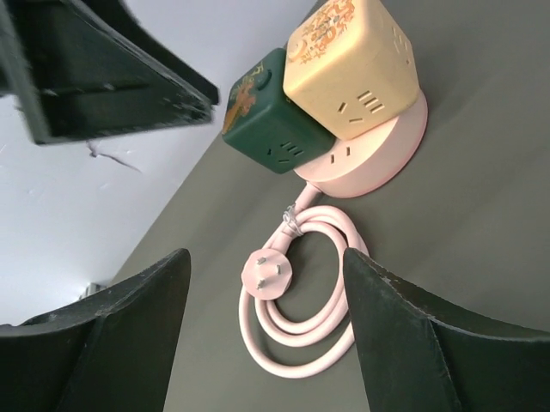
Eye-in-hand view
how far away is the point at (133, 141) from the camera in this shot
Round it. 20 inches
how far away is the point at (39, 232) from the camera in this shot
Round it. 22 inches
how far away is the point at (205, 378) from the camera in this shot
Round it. 11 inches
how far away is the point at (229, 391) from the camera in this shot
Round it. 10 inches
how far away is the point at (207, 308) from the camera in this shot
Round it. 13 inches
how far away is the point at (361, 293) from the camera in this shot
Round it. 5 inches
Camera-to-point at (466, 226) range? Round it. 7 inches
